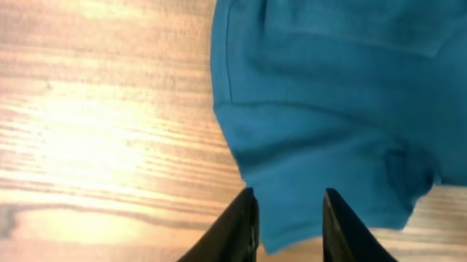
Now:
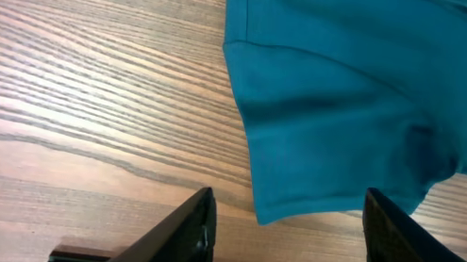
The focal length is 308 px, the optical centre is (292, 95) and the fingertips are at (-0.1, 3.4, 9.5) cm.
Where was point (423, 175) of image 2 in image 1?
[406, 192]
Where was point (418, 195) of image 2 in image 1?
[405, 210]
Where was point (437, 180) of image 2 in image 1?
[419, 194]
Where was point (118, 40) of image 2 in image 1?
[127, 115]
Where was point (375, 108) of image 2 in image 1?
[351, 140]
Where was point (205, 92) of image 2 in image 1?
[204, 147]
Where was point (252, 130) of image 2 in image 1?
[250, 173]
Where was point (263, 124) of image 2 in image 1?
[258, 167]
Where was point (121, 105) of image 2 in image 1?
[135, 167]
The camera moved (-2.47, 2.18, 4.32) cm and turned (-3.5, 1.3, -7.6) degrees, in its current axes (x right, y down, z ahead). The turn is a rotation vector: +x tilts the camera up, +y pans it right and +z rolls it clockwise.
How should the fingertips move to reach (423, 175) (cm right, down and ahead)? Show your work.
Match in image 1: (406, 192)
Lens distortion: small
With the camera's turn undone = (406, 192) rotated by (3.5, -1.3, 7.6) degrees = (384, 184)
Disparity in x = 384 − 423 = -39 px
Pixels from centre = 384 − 292 = 92 px
Depth = (focal length × move right − pixels from centre × move ahead) ÷ disparity = (308 × (-2.47) − 92 × 4.32) ÷ (-39) = (-760.76 − 397.44) ÷ (-39) = -1158.2 ÷ (-39) = 29.7 cm
Right of the camera = (x − centre x) × depth ÷ focal length = (423 − 292) × 29.7 ÷ 308 = 12.6 cm
Down from the camera = (y − centre y) × depth ÷ focal length = (175 − 95) × 29.7 ÷ 308 = 7.7 cm
From the fingertips = (right, down, depth) − fingertips = (12.6, 7.7, 29.7) − (-0.1, 3.4, 9.5) = (12.7, 4.3, 20.2) cm
Between the fingers? no
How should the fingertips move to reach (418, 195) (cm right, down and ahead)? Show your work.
Match in image 1: (405, 210)
Lens distortion: small
With the camera's turn undone = (405, 210) rotated by (3.5, -1.3, 7.6) degrees = (380, 201)
Disparity in x = 380 − 418 = -38 px
Pixels from centre = 380 − 292 = 88 px
Depth = (focal length × move right − pixels from centre × move ahead) ÷ disparity = (308 × (-2.47) − 88 × 4.32) ÷ (-38) = (-760.76 − 380.16) ÷ (-38) = -1140.92 ÷ (-38) = 30.0 cm
Right of the camera ≈ 12.4 cm
Down from the camera ≈ 9.9 cm
From the fingertips = (right, down, depth) − fingertips = (12.4, 9.9, 30.0) − (-0.1, 3.4, 9.5) = (12.5, 6.5, 20.5) cm
Between the fingers? no
